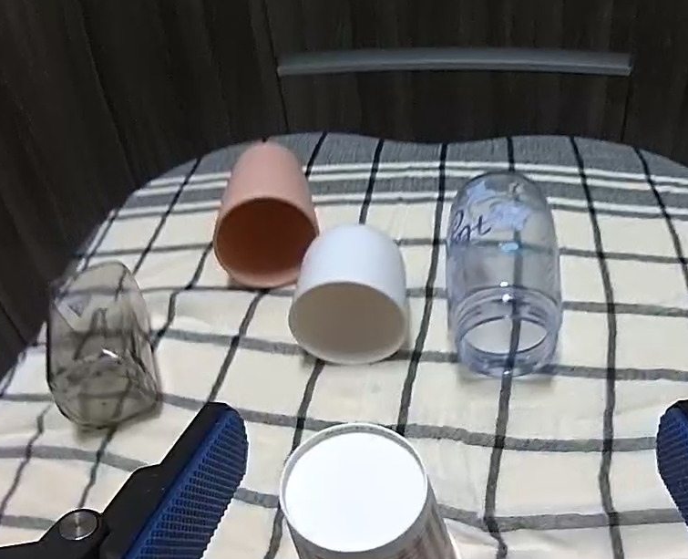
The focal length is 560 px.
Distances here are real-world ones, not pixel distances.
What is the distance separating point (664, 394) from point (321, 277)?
20.7 centimetres

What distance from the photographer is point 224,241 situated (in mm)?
384

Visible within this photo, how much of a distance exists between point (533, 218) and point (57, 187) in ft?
2.914

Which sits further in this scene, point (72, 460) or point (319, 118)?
point (319, 118)

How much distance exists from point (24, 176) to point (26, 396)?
2.048 ft

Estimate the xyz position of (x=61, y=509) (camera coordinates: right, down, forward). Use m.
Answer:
(-0.174, 0.135, 0.285)

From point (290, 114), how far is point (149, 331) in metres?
0.668

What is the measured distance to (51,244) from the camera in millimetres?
918

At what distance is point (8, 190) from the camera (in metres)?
0.799

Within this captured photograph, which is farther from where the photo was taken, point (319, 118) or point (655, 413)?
point (319, 118)

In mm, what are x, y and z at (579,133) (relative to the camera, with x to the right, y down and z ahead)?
(391, -247, 865)

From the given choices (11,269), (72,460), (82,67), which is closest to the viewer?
(72,460)

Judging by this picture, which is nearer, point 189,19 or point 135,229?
point 135,229

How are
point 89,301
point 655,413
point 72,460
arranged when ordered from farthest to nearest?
point 89,301 → point 72,460 → point 655,413

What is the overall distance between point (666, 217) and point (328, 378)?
0.288m

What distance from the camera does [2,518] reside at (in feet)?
0.924

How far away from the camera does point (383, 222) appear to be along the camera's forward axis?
0.438m

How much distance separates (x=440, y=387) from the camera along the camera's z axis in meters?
0.316

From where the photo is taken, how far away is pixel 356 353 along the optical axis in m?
0.333

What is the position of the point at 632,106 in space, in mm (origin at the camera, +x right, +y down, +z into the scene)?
(468, -288, 806)

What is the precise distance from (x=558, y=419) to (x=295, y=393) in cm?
15.2

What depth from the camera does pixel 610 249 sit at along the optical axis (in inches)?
14.74

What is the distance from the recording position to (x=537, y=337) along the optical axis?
30.6 cm
